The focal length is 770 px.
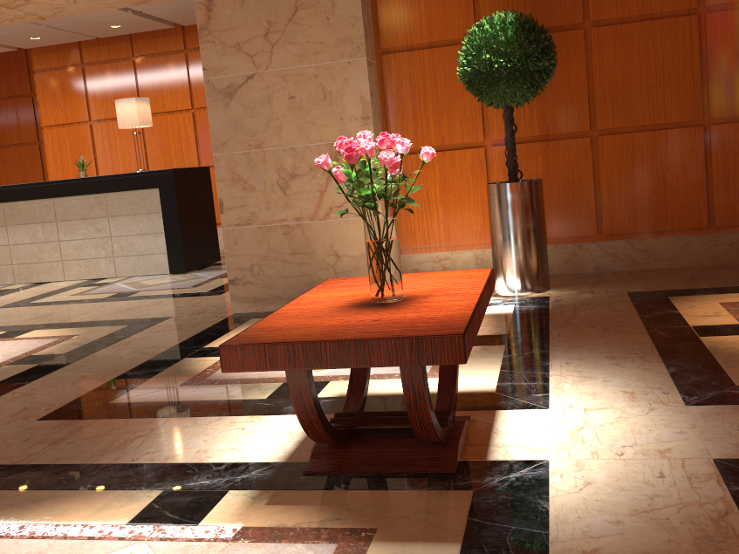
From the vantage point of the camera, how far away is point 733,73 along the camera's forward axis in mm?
5492

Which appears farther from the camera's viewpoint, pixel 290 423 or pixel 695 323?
pixel 695 323

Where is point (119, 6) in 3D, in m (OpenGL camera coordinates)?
(-2.41, 2.61, -7.42)

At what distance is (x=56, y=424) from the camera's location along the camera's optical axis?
11.4 feet

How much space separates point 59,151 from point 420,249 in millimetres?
7085

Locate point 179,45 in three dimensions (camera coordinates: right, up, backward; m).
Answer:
(-2.59, 3.15, -10.47)

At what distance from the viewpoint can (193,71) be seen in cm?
1049

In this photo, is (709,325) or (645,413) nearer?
(645,413)

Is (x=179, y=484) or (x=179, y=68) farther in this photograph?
(x=179, y=68)

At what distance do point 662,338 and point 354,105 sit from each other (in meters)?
2.98

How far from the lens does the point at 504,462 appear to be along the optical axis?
256 centimetres

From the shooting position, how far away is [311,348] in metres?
2.21

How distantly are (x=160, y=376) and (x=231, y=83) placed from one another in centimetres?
277

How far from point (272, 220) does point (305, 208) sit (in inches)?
11.5

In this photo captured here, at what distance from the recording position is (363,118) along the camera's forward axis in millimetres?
5833

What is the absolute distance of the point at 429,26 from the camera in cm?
592

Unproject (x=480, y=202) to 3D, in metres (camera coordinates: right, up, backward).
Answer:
(0.87, 0.58, -6.06)

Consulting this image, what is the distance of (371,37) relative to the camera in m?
5.96

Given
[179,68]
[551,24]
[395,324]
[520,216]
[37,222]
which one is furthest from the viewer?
[179,68]

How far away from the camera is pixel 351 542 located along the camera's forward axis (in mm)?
2142

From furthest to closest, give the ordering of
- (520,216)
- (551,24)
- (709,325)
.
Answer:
1. (551,24)
2. (520,216)
3. (709,325)

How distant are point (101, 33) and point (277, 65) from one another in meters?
4.83

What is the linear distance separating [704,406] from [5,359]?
4.14 metres
